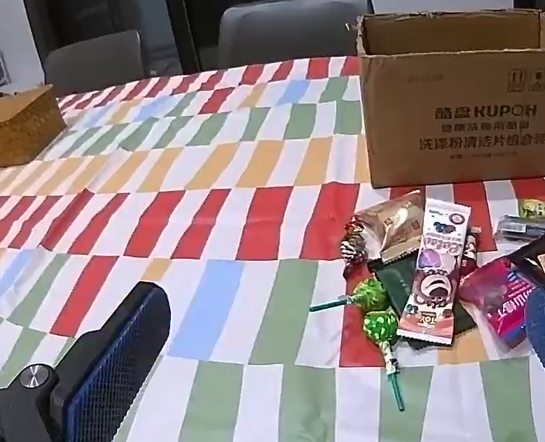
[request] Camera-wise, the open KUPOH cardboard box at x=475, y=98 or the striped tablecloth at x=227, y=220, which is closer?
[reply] open KUPOH cardboard box
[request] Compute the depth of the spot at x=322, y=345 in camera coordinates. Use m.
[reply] 0.312
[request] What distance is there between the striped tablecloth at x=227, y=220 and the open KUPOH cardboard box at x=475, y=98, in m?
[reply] 0.278
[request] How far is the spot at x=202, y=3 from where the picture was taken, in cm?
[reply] 338.6
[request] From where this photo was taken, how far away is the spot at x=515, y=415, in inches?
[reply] 8.9
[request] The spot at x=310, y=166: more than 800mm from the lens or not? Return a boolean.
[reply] False
